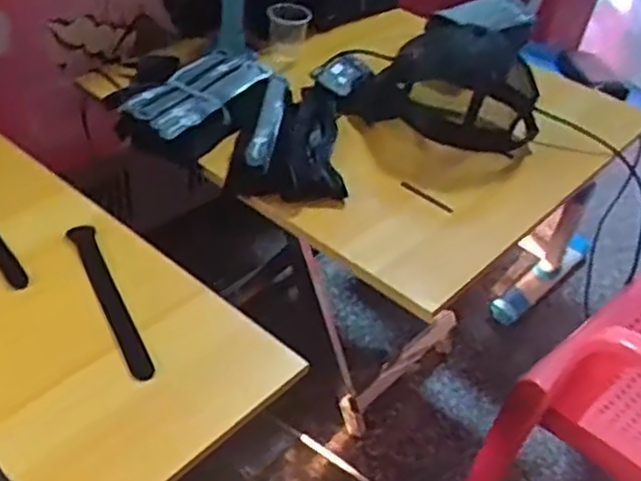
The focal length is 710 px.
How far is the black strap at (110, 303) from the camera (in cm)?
60.9
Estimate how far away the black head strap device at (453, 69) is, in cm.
87.9
